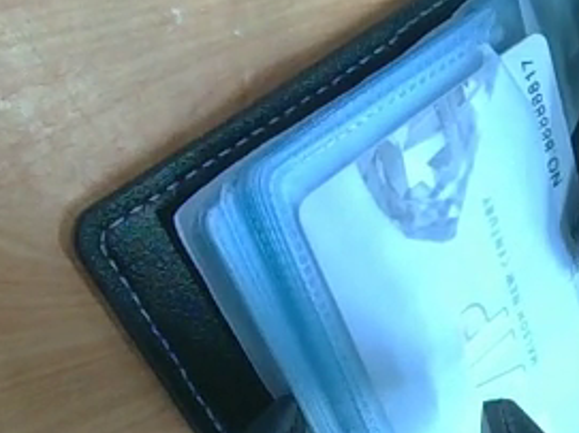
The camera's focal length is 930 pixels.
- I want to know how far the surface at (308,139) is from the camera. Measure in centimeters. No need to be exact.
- 14 cm.
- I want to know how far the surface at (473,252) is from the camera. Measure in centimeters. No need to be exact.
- 15 cm.
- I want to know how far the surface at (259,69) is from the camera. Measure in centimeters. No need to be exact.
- 14 cm.
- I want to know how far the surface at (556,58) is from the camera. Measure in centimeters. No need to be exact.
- 16 cm.
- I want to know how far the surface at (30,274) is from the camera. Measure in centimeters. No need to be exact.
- 13 cm.
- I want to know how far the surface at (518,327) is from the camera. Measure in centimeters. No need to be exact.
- 16 cm.
